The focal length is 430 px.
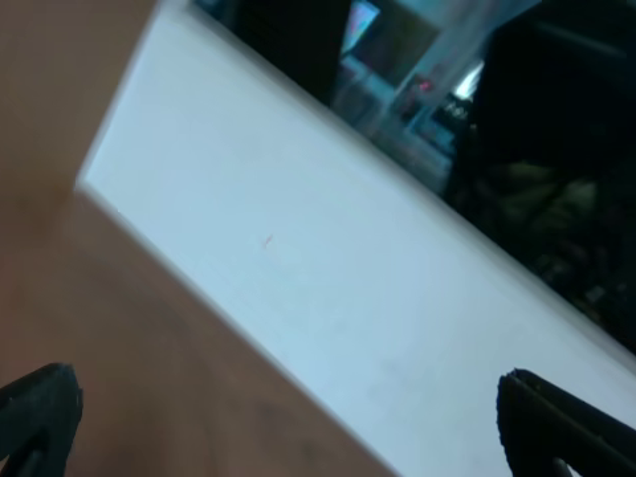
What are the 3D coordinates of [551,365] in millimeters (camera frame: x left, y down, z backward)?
(-315, 171, -597)

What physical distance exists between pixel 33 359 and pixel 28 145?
0.338 metres

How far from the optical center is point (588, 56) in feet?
2.075

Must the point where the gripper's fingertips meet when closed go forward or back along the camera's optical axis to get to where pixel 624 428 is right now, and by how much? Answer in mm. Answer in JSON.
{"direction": "back", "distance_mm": 25}

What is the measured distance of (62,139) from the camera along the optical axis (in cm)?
67.9

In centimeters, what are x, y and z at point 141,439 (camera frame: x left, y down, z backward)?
(20.8, 23.6, -48.9)

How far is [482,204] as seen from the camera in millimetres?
701

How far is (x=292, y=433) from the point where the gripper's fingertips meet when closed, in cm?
60.4

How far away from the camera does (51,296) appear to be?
55.8 centimetres

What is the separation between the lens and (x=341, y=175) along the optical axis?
63.0cm

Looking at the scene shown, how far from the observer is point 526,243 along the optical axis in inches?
27.53

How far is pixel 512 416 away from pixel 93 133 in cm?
80.2

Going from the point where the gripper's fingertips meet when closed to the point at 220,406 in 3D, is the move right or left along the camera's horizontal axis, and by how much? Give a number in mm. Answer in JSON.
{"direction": "left", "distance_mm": 131}

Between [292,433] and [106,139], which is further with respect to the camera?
[106,139]

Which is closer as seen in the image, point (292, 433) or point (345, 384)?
point (292, 433)

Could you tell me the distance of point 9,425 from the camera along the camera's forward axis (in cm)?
6.9

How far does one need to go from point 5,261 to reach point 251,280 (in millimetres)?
354

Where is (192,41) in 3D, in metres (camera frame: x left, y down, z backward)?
(0.196, -0.307, -0.657)

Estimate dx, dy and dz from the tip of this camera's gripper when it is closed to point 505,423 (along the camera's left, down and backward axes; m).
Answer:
(-0.048, 0.006, -0.001)

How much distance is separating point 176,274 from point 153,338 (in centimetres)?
16.3

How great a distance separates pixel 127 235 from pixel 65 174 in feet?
0.512

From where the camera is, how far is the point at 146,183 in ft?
2.453

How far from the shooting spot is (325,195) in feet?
2.113

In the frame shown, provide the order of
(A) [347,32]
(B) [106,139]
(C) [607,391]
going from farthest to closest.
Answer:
(B) [106,139]
(A) [347,32]
(C) [607,391]

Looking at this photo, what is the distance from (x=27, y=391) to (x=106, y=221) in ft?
2.446

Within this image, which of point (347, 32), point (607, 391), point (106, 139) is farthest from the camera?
point (106, 139)

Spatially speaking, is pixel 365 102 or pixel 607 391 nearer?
pixel 607 391
